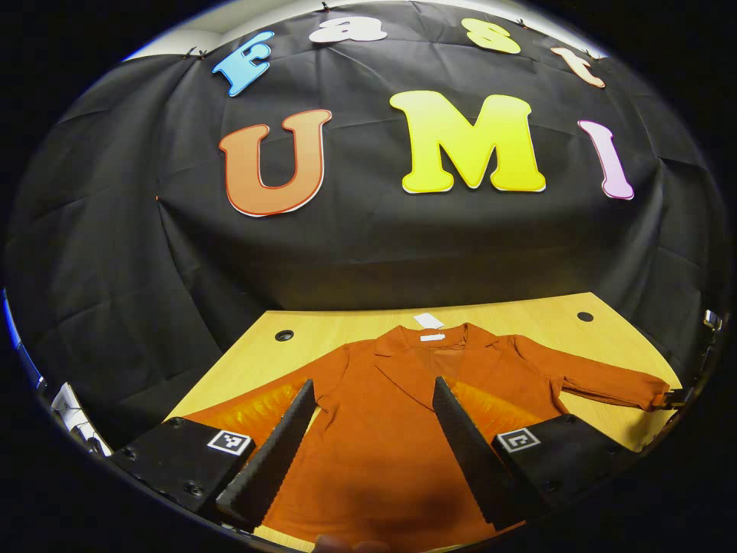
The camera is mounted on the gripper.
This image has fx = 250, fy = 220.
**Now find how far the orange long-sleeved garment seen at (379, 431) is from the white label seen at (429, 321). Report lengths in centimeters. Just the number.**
36.7

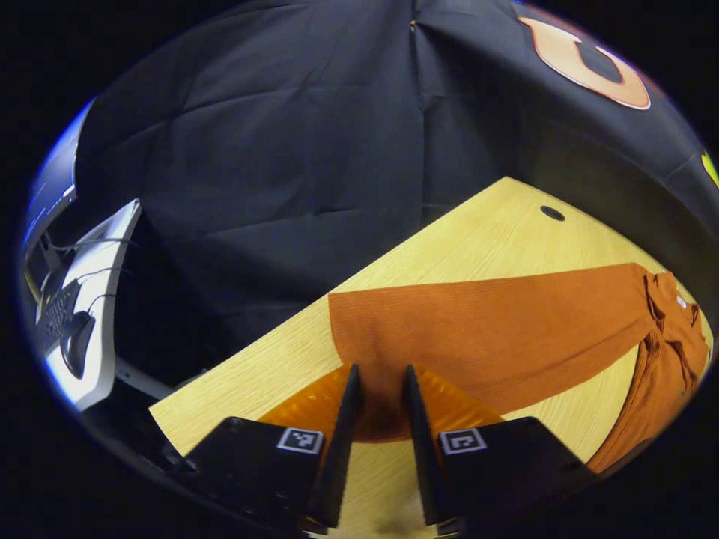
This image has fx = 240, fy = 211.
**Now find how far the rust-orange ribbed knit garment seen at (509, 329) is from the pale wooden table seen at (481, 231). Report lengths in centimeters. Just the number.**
15.9

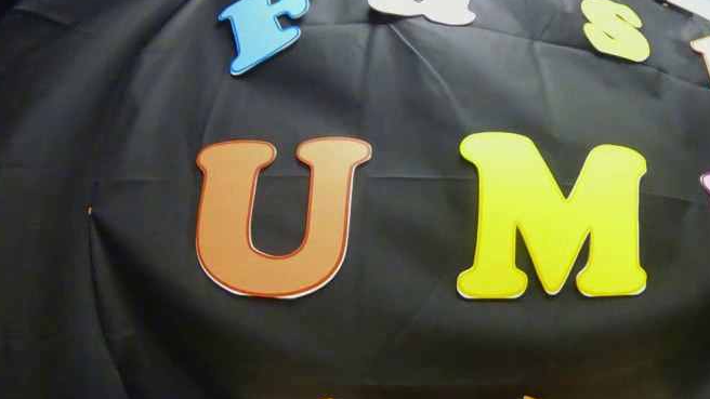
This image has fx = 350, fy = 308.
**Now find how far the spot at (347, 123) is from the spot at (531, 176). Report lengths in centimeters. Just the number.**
31.9

